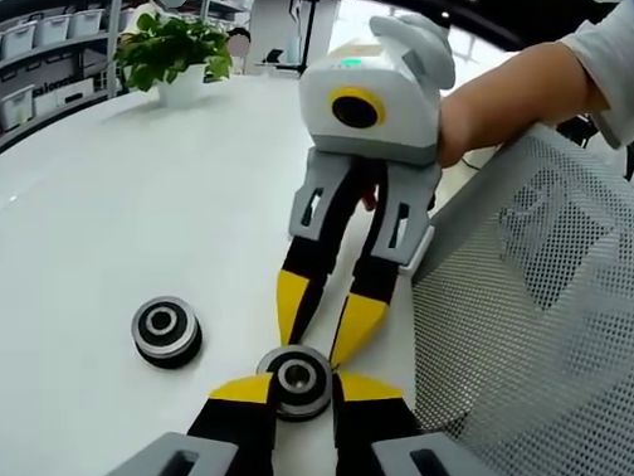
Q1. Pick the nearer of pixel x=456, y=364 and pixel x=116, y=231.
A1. Pixel x=456, y=364 is in front.

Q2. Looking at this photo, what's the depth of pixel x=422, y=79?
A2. The depth is 107 mm.

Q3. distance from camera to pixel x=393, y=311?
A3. Close to 190 mm.

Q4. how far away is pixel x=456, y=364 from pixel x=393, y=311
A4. 65 mm or so.

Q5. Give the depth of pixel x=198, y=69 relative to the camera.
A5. Maybe 599 mm.

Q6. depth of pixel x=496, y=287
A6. Looks like 170 mm.

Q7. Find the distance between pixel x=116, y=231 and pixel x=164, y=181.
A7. Somewhere around 99 mm.

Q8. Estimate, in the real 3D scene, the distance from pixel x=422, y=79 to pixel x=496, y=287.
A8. Roughly 157 mm.

